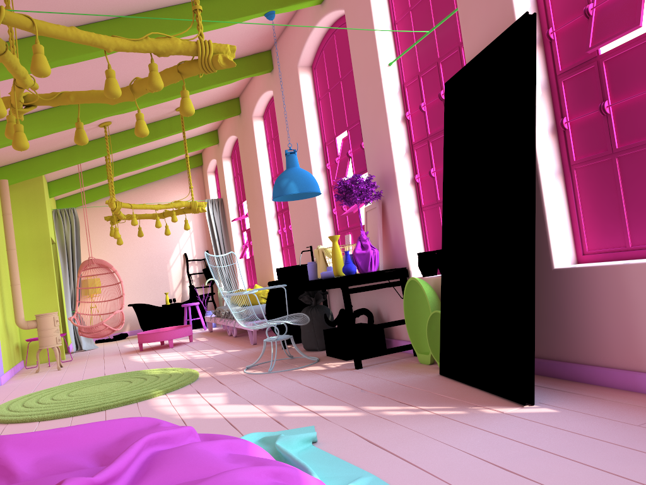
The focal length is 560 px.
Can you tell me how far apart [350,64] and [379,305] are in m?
2.71

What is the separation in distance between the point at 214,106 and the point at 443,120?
19.4 feet

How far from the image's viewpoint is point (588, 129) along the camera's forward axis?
343 cm

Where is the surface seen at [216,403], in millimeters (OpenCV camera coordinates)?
(-815, 1180, 4265)

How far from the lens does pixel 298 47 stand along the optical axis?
278 inches

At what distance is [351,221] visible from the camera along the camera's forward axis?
22.1ft

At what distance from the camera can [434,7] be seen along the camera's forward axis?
186 inches

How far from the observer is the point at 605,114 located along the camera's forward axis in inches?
129

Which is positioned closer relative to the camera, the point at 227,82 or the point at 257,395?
the point at 257,395

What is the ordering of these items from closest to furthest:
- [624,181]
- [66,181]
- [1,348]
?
1. [624,181]
2. [1,348]
3. [66,181]

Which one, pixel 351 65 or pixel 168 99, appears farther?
pixel 168 99

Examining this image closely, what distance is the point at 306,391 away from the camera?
4.26 metres

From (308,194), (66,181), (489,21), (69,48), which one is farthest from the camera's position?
(66,181)

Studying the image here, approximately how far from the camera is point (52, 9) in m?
4.73

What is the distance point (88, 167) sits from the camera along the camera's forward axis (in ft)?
34.7

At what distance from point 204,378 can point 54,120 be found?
12.6ft

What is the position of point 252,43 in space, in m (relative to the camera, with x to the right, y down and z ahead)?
(-0.94, -2.75, 7.50)

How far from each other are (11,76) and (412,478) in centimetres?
488

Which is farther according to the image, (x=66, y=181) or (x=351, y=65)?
(x=66, y=181)

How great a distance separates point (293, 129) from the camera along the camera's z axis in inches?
298

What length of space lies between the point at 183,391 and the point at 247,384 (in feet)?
1.95

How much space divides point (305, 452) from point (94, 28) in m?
4.42

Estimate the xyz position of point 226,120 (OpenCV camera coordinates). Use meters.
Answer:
(-1.90, -2.53, 10.99)
